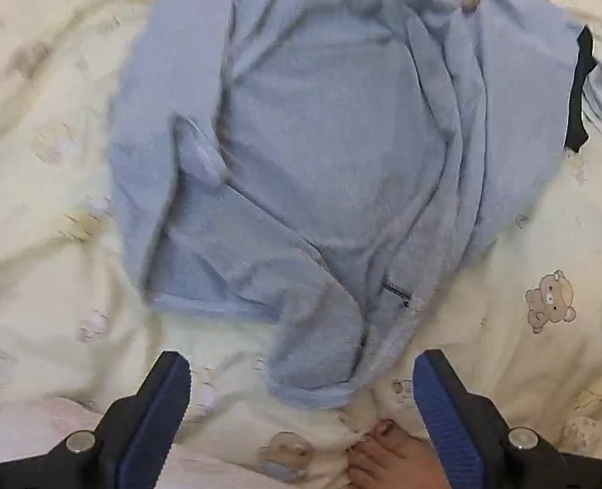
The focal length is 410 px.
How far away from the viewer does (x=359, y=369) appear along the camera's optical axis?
33.9cm

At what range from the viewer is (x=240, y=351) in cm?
34.0

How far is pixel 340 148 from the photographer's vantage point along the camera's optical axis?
1.245 ft

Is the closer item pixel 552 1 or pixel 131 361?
pixel 131 361

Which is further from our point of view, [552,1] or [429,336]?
[552,1]

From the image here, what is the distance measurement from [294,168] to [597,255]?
0.334 metres

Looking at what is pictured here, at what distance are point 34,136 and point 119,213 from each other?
0.158 m

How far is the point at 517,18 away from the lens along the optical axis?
17.43 inches

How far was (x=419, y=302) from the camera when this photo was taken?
345 mm

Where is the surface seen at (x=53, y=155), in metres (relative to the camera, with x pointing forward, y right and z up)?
(0.366, -0.257, 0.092)

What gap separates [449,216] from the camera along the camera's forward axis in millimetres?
361

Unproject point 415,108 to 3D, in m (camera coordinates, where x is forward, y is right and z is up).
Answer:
(0.392, 0.116, 0.138)

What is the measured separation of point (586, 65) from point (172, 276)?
0.570 meters

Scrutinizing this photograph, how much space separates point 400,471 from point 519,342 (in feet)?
0.531

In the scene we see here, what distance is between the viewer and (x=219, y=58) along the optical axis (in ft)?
1.286

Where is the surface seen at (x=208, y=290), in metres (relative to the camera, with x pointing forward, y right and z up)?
(0.344, -0.078, -0.039)

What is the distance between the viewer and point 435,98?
1.296 feet

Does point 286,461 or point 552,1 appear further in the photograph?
point 552,1

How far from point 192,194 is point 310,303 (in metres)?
0.142

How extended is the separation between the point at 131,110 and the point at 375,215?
0.855 ft

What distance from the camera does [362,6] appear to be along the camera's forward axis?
0.418m
